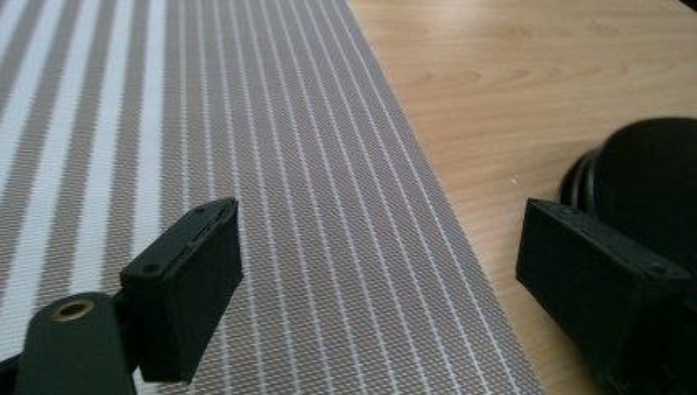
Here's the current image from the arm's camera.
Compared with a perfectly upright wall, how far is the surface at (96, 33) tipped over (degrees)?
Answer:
89 degrees
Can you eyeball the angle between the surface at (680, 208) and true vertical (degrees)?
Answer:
79 degrees
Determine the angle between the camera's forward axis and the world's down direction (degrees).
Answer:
36 degrees
